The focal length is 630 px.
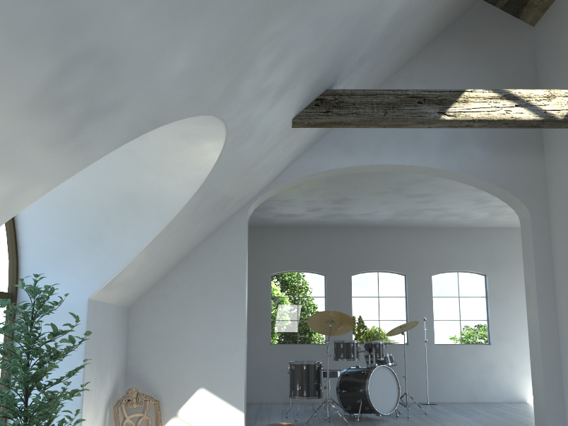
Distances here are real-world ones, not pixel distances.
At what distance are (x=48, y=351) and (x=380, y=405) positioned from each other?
5422 millimetres

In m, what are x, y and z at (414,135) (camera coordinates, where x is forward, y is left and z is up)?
(5.82, -1.21, 0.72)

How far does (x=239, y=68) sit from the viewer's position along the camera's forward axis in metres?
3.08

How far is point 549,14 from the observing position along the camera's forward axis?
18.7ft

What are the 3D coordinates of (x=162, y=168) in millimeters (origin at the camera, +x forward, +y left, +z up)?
(4063, 784, 288)

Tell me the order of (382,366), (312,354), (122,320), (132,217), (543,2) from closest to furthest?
(132,217) < (122,320) < (543,2) < (382,366) < (312,354)

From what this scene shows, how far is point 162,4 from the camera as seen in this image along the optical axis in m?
2.15

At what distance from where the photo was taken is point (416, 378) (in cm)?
1039

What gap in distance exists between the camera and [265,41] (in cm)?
305

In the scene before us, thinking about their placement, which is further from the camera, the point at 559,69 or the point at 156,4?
the point at 559,69

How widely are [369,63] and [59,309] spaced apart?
294cm

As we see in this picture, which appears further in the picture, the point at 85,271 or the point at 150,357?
the point at 150,357

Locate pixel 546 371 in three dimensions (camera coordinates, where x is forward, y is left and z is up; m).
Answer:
(5.40, -2.27, -1.38)

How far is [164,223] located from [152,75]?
6.38ft

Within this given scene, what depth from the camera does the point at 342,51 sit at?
4.13 metres

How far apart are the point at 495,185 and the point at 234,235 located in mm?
2424

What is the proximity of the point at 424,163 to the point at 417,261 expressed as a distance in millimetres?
5267

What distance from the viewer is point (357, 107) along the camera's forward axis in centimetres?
455

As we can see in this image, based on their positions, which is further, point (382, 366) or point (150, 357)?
point (382, 366)

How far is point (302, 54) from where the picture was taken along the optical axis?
3.58m

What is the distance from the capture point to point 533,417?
27.4ft

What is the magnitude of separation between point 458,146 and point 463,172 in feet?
0.83

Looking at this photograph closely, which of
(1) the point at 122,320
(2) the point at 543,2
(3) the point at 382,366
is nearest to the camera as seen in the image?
(1) the point at 122,320
